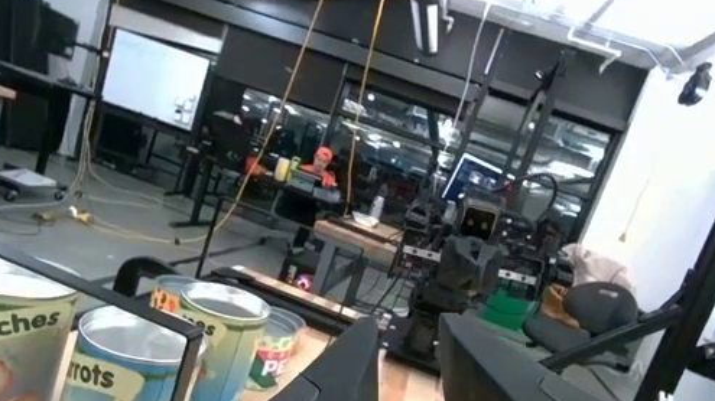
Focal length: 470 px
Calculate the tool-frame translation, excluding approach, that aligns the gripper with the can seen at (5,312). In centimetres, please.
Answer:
left: 19.3, down: 5.3
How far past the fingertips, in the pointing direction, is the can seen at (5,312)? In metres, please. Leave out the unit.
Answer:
0.113
